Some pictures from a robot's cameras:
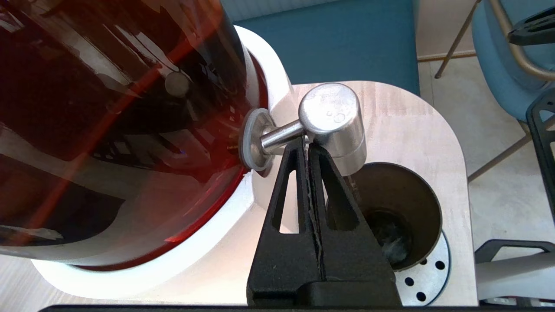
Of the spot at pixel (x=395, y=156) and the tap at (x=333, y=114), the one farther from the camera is the spot at pixel (x=395, y=156).
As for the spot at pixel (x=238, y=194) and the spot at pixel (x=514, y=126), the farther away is the spot at pixel (x=514, y=126).
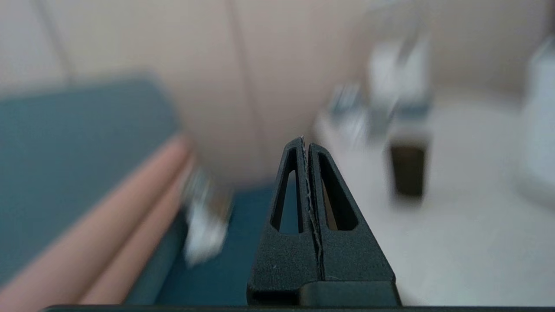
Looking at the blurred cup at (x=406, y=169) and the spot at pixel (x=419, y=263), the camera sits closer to the spot at pixel (x=419, y=263).
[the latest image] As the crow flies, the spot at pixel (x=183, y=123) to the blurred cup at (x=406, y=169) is 1142 millimeters.
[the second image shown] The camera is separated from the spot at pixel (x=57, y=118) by 642 millimeters.
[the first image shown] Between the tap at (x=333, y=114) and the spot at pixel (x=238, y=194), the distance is 66 millimeters.
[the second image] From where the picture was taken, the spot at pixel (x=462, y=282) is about 357 millimeters away.
